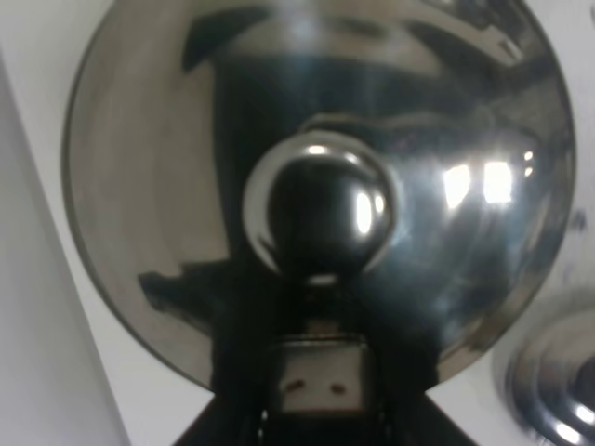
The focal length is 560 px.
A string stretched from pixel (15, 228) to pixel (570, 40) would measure 326 mm.
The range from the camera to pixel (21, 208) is 355 mm.
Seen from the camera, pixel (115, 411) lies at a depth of 413 mm.
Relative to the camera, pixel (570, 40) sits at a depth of 197 mm.
